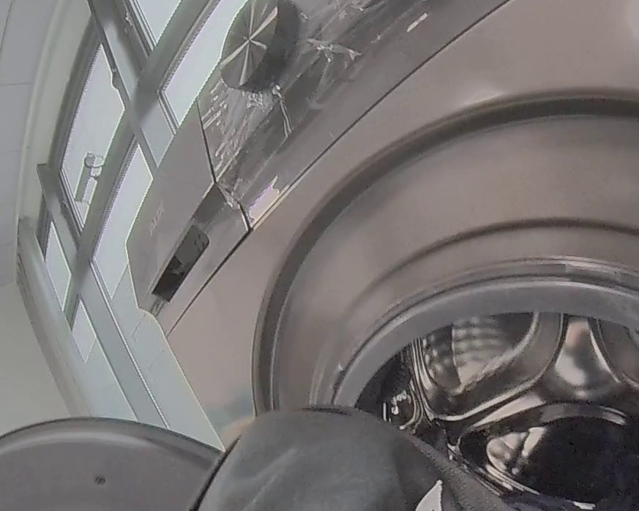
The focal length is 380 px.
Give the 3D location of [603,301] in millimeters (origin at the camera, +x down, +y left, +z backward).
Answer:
(12, -115, -130)

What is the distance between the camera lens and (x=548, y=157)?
0.468ft

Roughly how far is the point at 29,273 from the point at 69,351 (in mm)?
901

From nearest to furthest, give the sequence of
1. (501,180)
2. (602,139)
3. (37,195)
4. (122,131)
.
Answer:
(602,139) → (501,180) → (122,131) → (37,195)

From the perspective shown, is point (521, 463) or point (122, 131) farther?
point (122, 131)

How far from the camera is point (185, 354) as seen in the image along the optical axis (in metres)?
0.371

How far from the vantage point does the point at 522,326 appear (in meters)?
0.415

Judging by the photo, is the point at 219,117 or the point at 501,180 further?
the point at 219,117

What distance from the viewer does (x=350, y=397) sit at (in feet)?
0.762

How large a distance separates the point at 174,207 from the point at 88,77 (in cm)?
253.6

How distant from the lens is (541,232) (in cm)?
15.2

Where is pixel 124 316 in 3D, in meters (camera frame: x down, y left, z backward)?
(0.347, 1.307, -2.425)

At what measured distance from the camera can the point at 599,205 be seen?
133mm

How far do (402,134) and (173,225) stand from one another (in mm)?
208

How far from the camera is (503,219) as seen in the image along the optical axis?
162 mm

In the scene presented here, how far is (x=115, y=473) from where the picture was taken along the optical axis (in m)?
0.253

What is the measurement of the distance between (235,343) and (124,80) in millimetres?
1834
